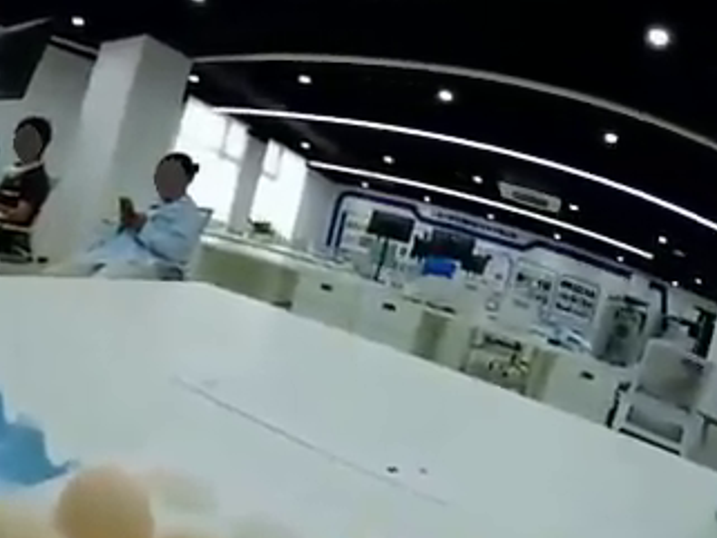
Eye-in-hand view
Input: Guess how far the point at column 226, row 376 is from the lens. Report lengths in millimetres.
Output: 500 millimetres or so.
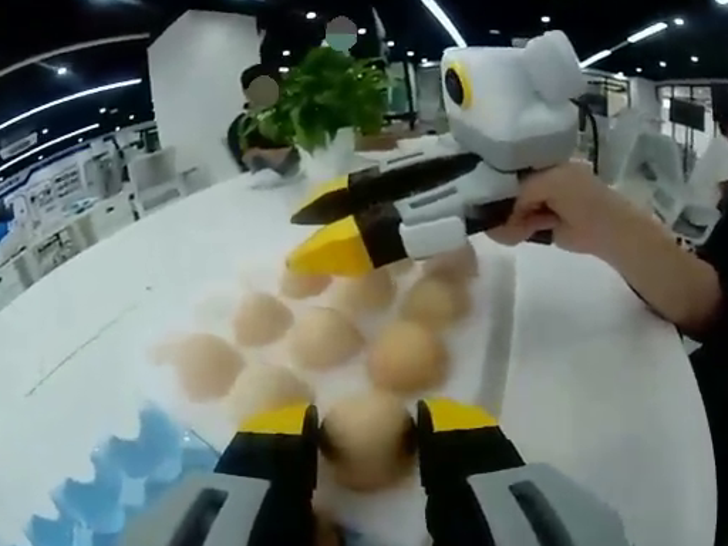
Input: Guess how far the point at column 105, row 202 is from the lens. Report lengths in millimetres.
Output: 1813 millimetres or so.
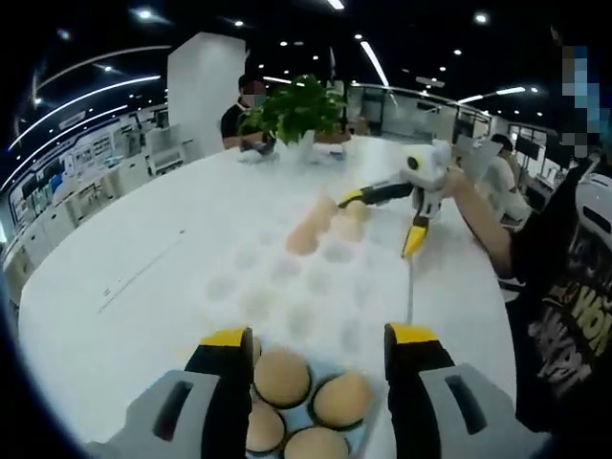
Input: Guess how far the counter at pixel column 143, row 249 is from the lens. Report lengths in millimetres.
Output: 296 millimetres or so.
